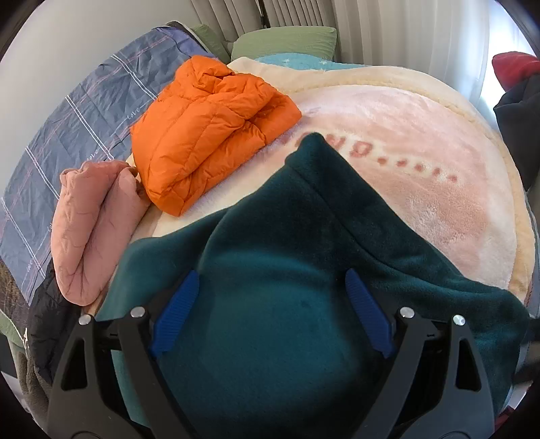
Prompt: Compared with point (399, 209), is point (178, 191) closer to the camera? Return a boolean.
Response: False

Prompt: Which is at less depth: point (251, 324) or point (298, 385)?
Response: Point (298, 385)

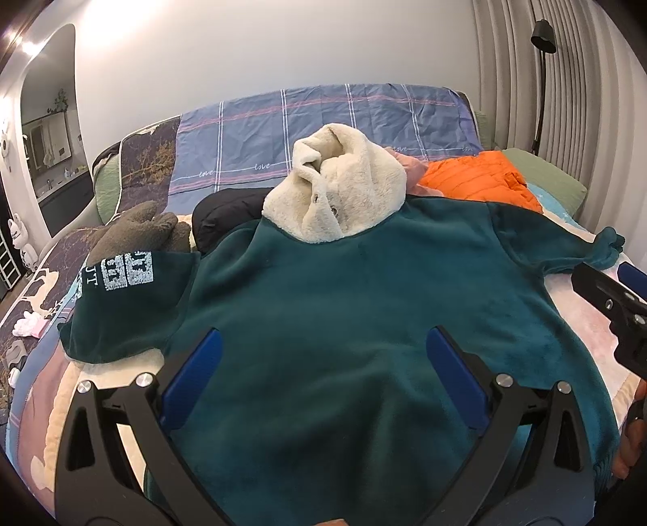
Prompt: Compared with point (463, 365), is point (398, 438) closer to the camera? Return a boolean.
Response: False

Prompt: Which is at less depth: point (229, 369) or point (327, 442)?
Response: Point (327, 442)

